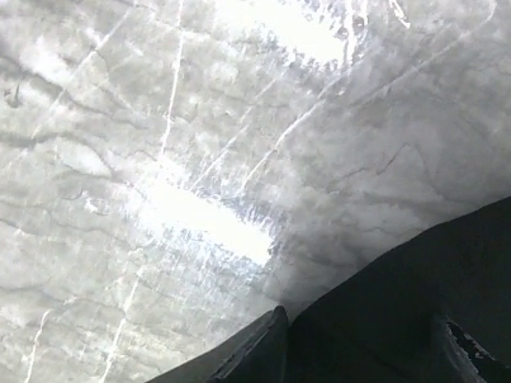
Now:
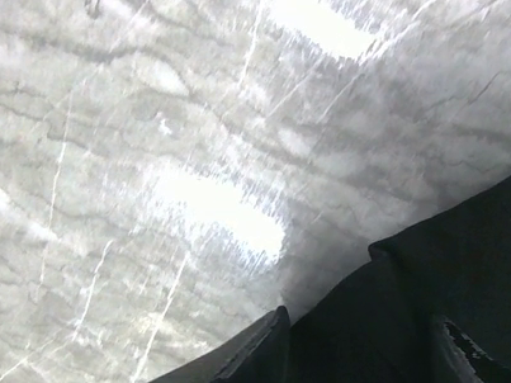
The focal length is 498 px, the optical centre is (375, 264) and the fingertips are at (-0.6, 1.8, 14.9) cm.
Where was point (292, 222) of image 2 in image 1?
[219, 289]
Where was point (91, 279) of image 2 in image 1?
[32, 347]
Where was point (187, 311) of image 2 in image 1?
[126, 373]
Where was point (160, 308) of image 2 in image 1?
[100, 372]
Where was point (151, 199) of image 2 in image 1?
[83, 272]
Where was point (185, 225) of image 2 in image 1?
[118, 294]
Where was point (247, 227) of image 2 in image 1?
[179, 294]
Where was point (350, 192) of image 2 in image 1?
[272, 259]
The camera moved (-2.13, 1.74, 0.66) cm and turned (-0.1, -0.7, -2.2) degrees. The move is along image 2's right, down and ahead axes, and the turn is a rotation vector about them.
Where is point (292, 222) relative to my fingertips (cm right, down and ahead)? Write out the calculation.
Match in image 1: (219, 289)
Lens distortion: small
Corrected for the turn = (219, 289) rotated by (0.1, 0.7, 2.2) degrees = (225, 282)
Disparity in x = 225 - 292 = -67 px
Pixels from centre = 225 - 375 = -150 px
Depth = (focal length * move right - pixels from centre * move ahead) / disparity = (498 * (-2.13) - (-150) * 0.66) / (-67) = (-1060.74 - (-99)) / (-67) = -961.74 / (-67) = 14.4 cm
Right of the camera = (x - centre x) * depth / focal length = (292 - 375) * 14.4 / 498 = -2.4 cm
Down from the camera = (y - centre y) * depth / focal length = (222 - 264) * 14.4 / 498 = -1.2 cm
Offset = (right, down, depth) - fingertips = (-2.4, -1.2, 14.4) - (-0.6, 1.8, 14.9) = (-1.8, -3.0, -0.5) cm
Between the fingers? no
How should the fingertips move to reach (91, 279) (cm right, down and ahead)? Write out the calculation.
Match in image 1: (32, 347)
Lens distortion: small
Corrected for the turn = (32, 347) rotated by (0.1, 0.7, 2.2) degrees = (38, 332)
Disparity in x = 38 - 91 = -53 px
Pixels from centre = 38 - 375 = -337 px
Depth = (focal length * move right - pixels from centre * move ahead) / disparity = (498 * (-2.13) - (-337) * 0.66) / (-53) = (-1060.74 - (-222.42)) / (-53) = -838.32 / (-53) = 15.8 cm
Right of the camera = (x - centre x) * depth / focal length = (91 - 375) * 15.8 / 498 = -9.0 cm
Down from the camera = (y - centre y) * depth / focal length = (279 - 264) * 15.8 / 498 = 0.5 cm
Offset = (right, down, depth) - fingertips = (-9.0, 0.5, 15.8) - (-0.6, 1.8, 14.9) = (-8.4, -1.3, 0.9) cm
Between the fingers? no
